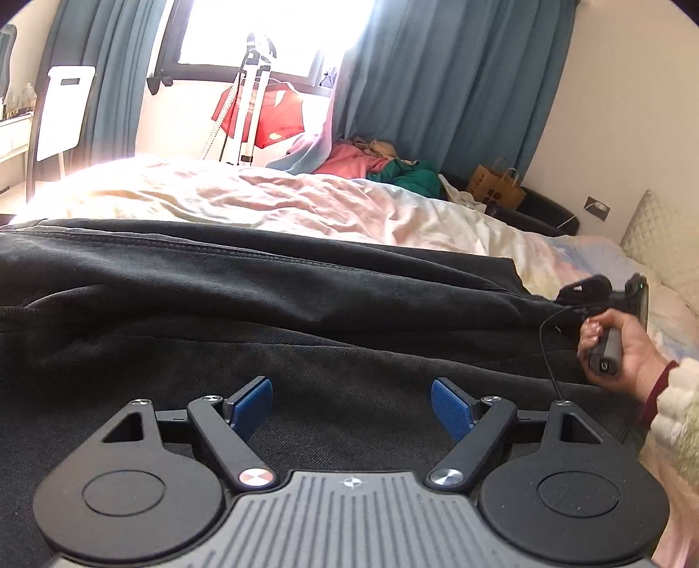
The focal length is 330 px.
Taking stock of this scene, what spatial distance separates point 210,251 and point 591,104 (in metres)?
2.228

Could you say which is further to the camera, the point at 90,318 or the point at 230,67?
the point at 230,67

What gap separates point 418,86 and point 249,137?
0.986m

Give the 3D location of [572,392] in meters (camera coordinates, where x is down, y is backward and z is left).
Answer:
(0.098, -0.292, -0.243)

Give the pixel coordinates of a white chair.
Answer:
[64,112]

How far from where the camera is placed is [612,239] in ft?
4.251

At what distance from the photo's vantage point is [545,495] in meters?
0.048

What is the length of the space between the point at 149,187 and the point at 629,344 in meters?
0.690

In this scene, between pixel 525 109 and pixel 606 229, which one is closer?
pixel 606 229

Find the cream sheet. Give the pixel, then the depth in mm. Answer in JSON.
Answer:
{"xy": [306, 197], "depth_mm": 580}

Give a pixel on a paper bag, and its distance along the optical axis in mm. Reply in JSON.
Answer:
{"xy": [496, 186], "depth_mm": 1648}

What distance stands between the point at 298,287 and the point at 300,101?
1221mm

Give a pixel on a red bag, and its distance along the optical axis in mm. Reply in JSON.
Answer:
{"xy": [275, 116], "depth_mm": 1169}

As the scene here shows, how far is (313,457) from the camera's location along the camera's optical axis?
0.597 ft

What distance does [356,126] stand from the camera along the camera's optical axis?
4.800 ft

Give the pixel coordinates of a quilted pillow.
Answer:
[660,232]

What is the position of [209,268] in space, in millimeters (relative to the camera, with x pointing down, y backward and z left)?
(-29, -249, 119)

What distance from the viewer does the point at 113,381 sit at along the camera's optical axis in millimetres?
162

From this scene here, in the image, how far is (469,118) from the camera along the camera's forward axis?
1.631 m

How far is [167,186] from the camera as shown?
0.439 metres

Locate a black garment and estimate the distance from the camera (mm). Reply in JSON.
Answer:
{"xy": [262, 297], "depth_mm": 245}

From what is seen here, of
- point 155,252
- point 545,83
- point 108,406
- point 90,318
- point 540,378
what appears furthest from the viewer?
point 545,83

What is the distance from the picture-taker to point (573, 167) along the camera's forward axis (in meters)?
1.514
